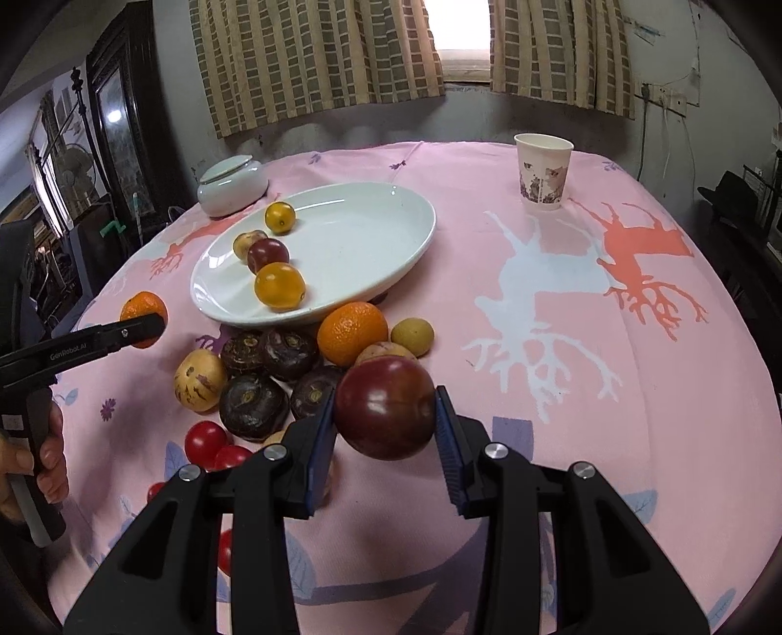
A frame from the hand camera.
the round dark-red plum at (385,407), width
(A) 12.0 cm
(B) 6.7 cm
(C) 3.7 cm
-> C
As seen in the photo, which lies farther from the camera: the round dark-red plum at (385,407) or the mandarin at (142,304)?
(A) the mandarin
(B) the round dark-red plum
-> A
